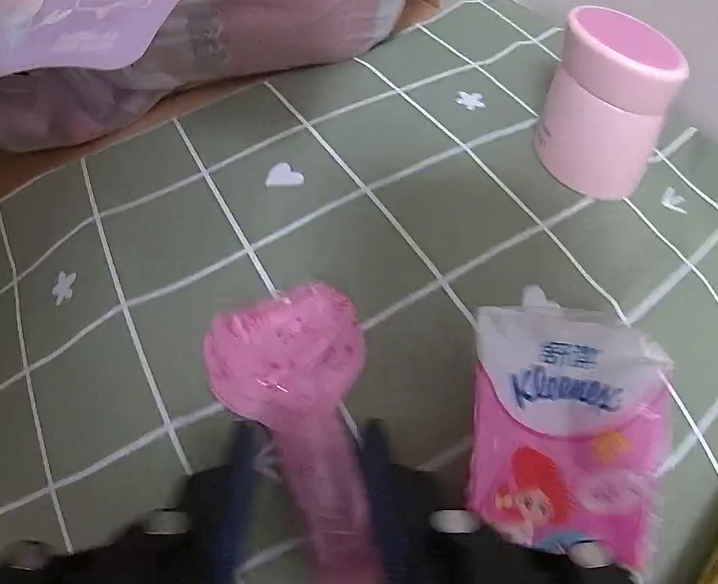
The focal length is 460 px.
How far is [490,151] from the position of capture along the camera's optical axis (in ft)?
0.621

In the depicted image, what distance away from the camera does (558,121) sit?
168mm

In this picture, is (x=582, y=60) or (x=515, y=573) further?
(x=582, y=60)

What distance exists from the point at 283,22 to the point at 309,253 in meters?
0.113

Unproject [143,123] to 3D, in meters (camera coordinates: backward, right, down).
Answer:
(-0.208, -0.108, -0.089)

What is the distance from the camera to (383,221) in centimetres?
17.0

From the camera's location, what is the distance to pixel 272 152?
0.191 m

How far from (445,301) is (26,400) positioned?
0.503 ft

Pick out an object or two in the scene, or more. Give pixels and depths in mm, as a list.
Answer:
- green cloth (156,238): 167 mm

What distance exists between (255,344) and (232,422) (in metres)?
0.026

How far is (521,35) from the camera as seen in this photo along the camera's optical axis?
0.238 metres

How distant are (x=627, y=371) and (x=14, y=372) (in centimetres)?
20.6

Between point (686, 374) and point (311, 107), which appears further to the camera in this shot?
point (311, 107)

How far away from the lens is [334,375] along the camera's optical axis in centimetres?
12.7

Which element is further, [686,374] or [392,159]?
[392,159]

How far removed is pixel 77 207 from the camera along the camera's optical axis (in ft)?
0.582

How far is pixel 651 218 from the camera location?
17.1cm

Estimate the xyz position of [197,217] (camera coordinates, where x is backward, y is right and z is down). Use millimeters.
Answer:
(-173, -63, -30)
